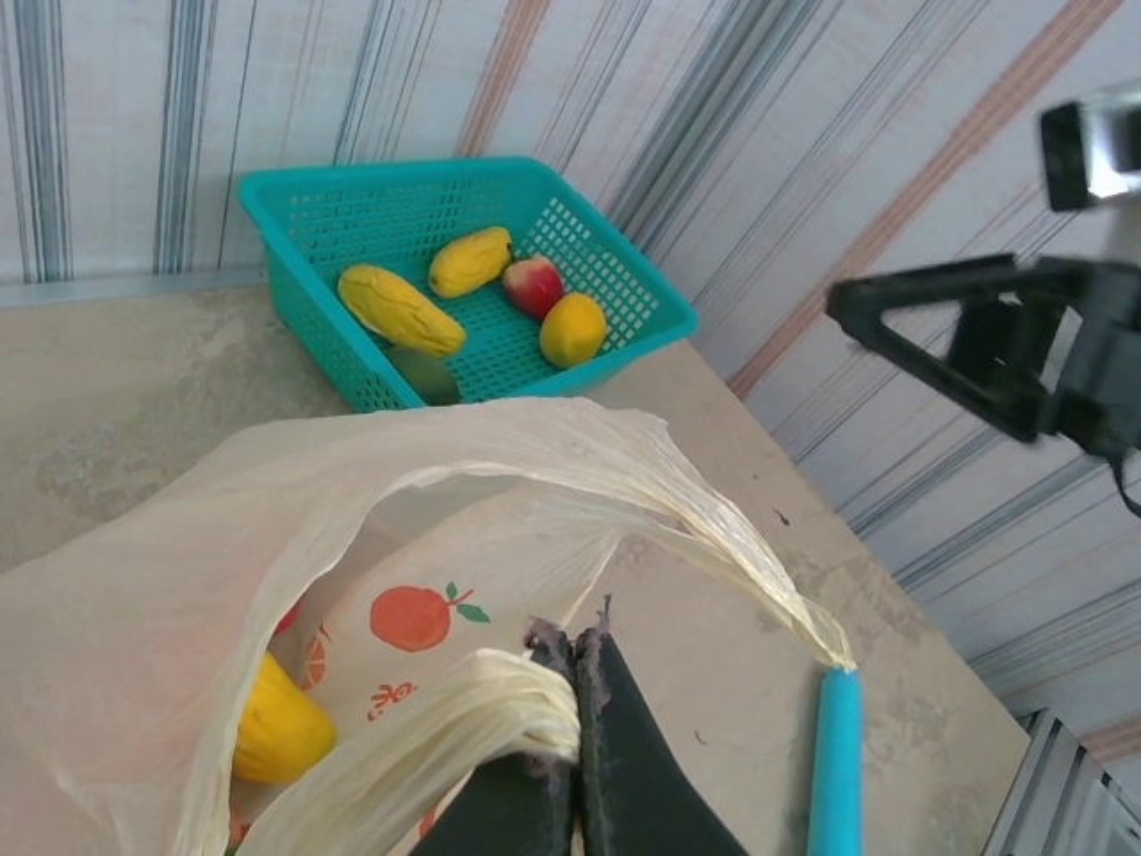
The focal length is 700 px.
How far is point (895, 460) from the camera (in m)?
0.770
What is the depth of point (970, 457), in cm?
71.7
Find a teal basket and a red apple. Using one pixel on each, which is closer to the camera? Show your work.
Teal basket: at (327, 218), depth: about 57.7 cm
Red apple: at (532, 280), depth: about 70.1 cm
Comparison: 57.7 < 70.1
Closer to the camera: teal basket
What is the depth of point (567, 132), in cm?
74.6
